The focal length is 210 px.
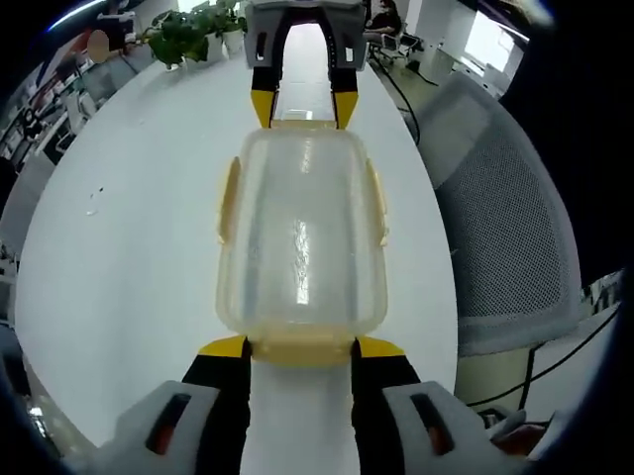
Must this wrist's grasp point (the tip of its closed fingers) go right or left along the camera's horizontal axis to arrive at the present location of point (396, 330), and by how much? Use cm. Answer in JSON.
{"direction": "right", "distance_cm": 9.1}

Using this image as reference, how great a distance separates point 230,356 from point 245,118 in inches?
14.37

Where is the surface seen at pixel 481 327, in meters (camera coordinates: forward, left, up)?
(0.184, -0.219, -0.111)

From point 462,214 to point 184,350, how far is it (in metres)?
0.401

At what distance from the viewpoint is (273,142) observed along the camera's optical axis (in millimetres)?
168

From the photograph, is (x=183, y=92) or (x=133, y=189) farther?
(x=183, y=92)

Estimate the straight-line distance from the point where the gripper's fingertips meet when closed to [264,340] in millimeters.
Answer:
31

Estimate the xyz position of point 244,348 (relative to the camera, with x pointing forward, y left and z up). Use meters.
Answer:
(0.091, 0.033, -0.054)

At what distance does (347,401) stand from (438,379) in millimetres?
109

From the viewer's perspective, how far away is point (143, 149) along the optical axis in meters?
0.285

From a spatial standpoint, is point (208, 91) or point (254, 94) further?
point (208, 91)

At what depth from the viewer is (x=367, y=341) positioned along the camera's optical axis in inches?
3.89

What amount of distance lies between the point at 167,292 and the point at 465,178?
0.437m

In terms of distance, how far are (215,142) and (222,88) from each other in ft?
0.767

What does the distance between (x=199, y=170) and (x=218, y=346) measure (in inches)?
10.11

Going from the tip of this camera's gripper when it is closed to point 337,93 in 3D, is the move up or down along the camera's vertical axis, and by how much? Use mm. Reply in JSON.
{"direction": "up", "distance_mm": 175}

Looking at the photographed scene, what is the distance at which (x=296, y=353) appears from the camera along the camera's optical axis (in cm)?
10.5

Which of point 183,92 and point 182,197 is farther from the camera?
point 183,92

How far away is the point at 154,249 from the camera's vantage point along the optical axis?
0.687 feet

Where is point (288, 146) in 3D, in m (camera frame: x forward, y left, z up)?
(0.169, 0.019, 0.081)

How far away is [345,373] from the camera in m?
0.171

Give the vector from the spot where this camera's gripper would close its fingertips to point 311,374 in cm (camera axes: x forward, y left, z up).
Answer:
(4.5, -0.3, -7.7)

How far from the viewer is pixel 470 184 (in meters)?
0.244

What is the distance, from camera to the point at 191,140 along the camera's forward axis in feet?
0.950

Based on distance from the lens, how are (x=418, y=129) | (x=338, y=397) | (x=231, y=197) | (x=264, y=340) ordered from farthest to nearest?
(x=418, y=129) > (x=338, y=397) > (x=231, y=197) > (x=264, y=340)

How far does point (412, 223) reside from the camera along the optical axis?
0.797 ft

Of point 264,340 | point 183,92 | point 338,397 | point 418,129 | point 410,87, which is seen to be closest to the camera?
point 264,340
